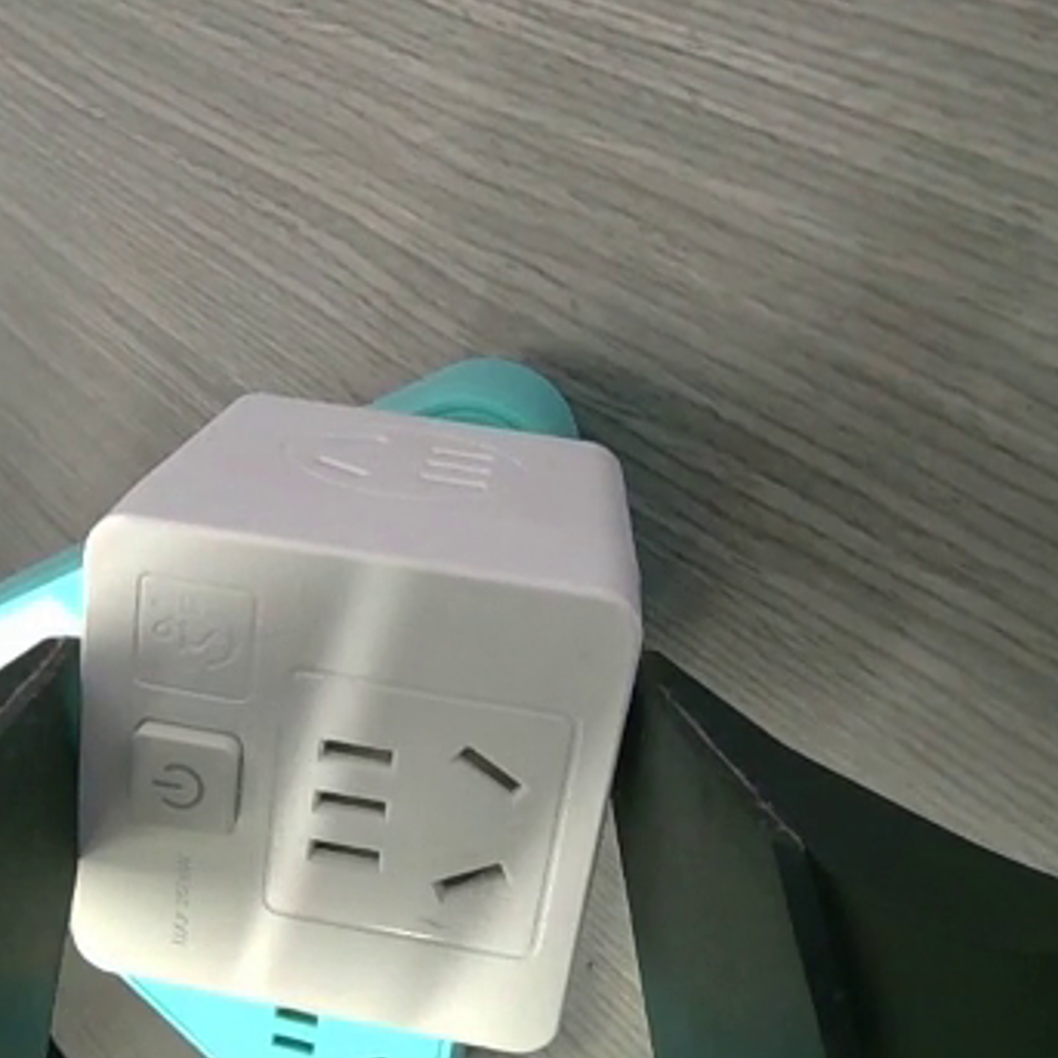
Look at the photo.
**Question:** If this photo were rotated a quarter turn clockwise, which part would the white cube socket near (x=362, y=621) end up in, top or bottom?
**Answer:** Top.

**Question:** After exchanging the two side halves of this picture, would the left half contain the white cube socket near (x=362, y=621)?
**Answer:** No.

